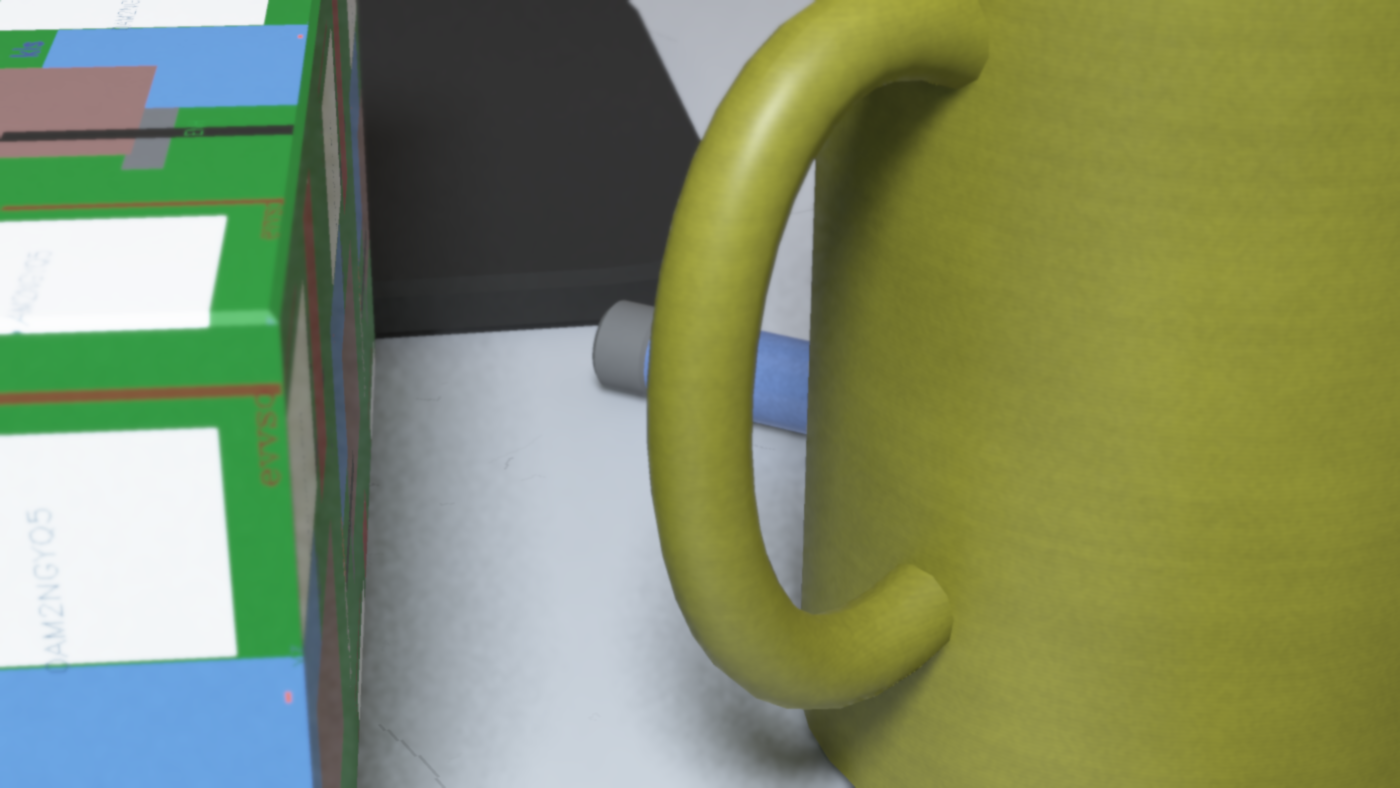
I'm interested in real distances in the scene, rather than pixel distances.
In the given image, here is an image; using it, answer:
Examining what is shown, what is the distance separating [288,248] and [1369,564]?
11.5cm

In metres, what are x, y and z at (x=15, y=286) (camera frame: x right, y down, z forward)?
(-0.053, -0.008, 0.193)

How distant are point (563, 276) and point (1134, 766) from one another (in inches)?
6.39

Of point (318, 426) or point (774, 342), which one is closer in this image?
point (318, 426)

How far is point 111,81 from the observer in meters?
0.237

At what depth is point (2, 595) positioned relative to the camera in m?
0.197

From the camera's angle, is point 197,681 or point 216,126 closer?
point 197,681

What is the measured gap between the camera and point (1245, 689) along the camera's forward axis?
0.252 meters

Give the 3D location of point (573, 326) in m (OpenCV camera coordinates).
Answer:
(-0.020, -0.011, 0.398)

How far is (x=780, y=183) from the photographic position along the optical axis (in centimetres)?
21.9

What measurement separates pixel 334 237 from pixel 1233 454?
102 millimetres

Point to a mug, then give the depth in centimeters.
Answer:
(1055, 390), 24.2 centimeters

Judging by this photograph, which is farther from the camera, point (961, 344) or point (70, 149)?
point (961, 344)

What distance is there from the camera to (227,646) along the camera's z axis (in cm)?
20.1

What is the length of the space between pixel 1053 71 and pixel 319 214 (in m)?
0.074

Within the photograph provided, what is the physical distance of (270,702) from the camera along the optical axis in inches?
8.03

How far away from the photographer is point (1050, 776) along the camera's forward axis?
0.856 ft

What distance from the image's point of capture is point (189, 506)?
19.5 cm
